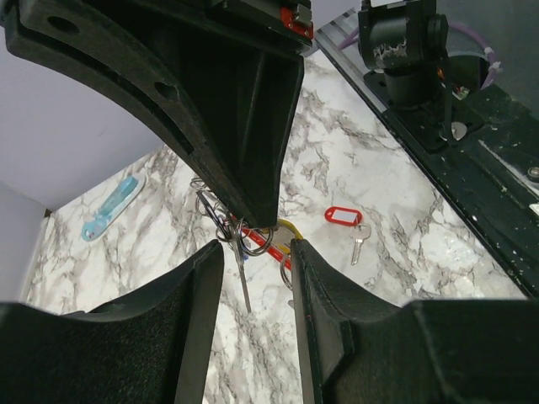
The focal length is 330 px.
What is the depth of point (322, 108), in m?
0.54
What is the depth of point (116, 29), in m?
0.09
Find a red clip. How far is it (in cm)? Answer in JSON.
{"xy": [345, 216], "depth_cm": 40.2}
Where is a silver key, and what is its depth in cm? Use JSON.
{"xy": [364, 227], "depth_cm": 38.6}
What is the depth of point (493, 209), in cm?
33.2
